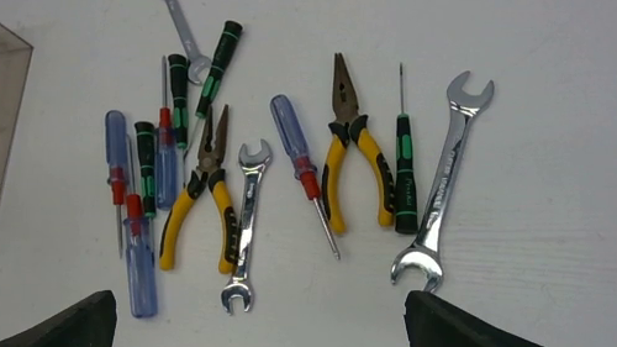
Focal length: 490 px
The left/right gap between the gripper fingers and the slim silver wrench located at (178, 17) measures 84 millimetres left.
